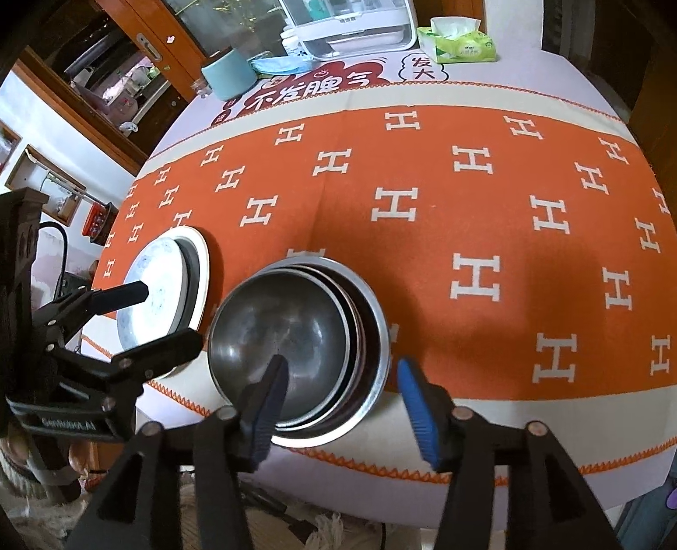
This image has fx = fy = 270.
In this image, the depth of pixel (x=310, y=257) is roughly 22 cm.
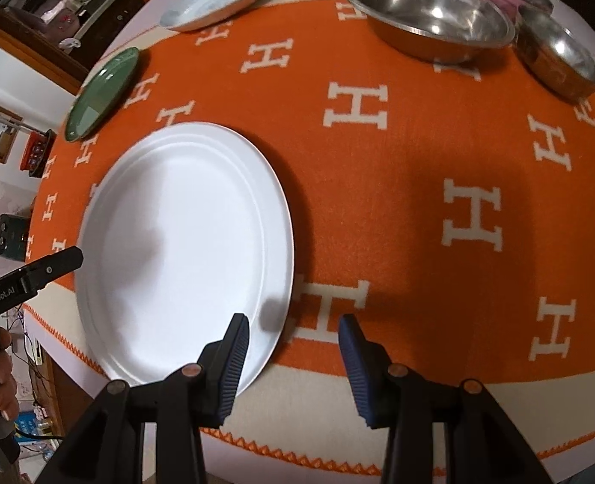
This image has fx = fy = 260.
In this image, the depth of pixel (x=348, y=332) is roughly 10 cm.
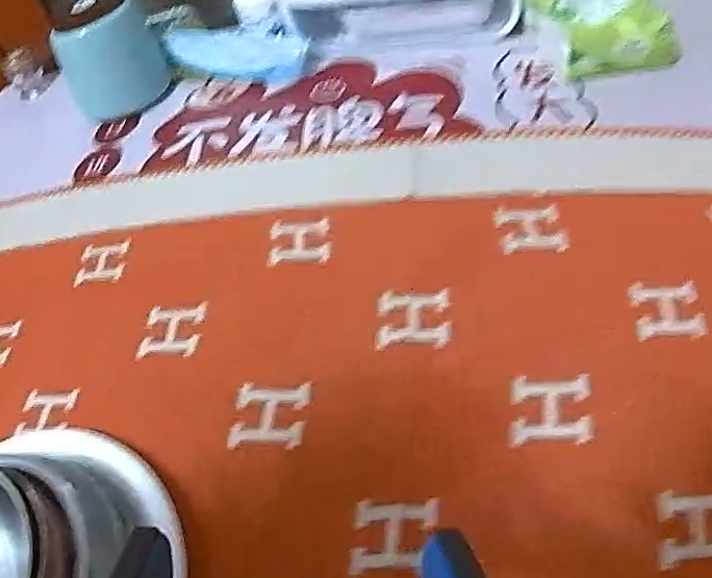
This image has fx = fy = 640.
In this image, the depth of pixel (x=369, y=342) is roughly 41 cm.
